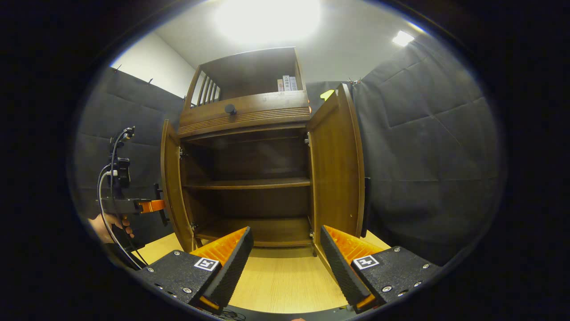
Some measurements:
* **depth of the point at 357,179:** 17.4 centimetres
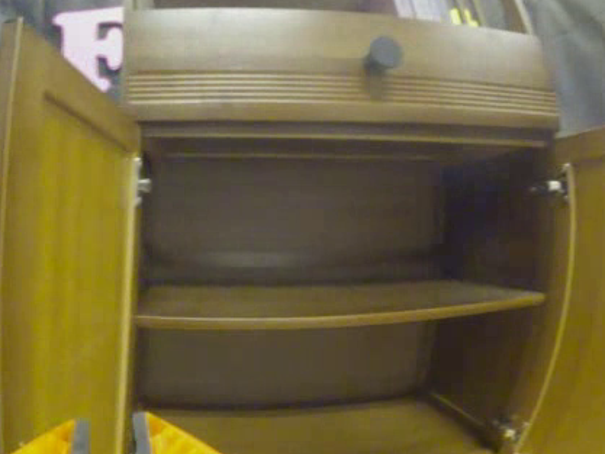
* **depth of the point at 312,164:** 87.7 centimetres
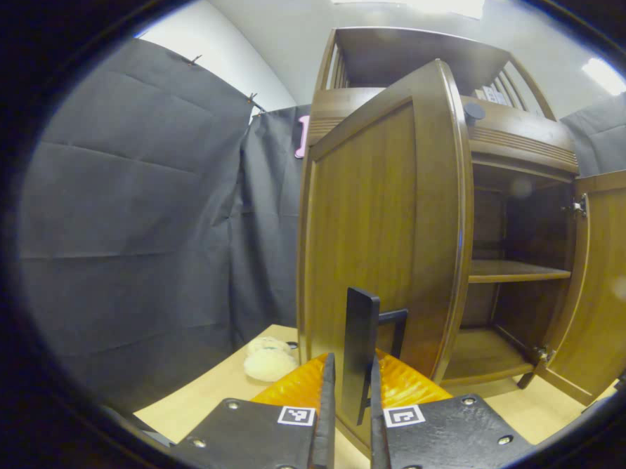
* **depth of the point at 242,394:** 44.0 centimetres
